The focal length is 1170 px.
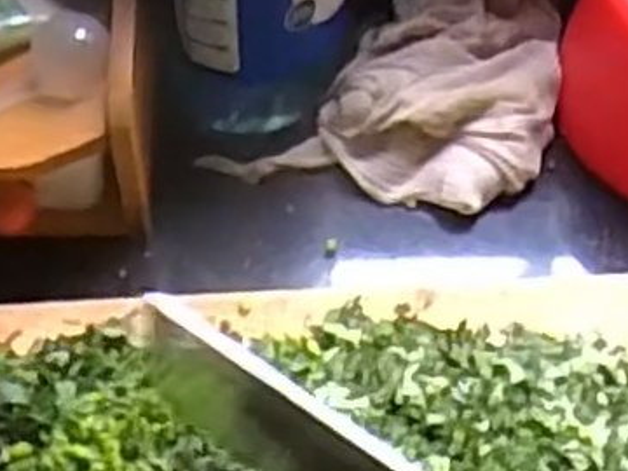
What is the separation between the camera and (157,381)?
0.503m

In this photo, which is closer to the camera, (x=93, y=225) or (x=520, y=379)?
(x=520, y=379)

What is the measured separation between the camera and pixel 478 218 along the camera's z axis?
60.2 centimetres

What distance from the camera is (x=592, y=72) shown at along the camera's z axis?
1.961 feet

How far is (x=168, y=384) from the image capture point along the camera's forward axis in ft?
1.631

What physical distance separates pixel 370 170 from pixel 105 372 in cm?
17.7

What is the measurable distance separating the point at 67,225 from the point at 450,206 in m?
0.189

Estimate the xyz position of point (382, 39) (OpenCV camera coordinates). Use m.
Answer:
(0.037, -0.105, 0.627)

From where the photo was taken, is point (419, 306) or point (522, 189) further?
point (522, 189)

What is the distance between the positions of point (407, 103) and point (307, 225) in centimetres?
8.0

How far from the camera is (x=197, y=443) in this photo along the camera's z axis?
0.465 metres

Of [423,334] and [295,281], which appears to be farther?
[295,281]

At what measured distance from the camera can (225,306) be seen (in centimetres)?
55.1

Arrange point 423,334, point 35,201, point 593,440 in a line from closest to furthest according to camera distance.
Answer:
point 593,440
point 423,334
point 35,201

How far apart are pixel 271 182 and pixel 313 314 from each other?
0.306 feet

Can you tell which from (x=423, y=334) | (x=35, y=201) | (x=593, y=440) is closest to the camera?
(x=593, y=440)

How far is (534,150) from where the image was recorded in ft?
1.987

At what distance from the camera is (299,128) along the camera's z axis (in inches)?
26.37

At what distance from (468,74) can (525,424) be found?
21.3cm

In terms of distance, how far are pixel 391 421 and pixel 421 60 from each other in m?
0.219

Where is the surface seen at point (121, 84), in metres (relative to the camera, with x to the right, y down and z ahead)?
(-0.085, -0.066, 0.520)

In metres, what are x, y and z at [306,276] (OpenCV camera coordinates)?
(-0.004, 0.020, 0.580)

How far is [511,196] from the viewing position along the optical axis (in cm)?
60.4
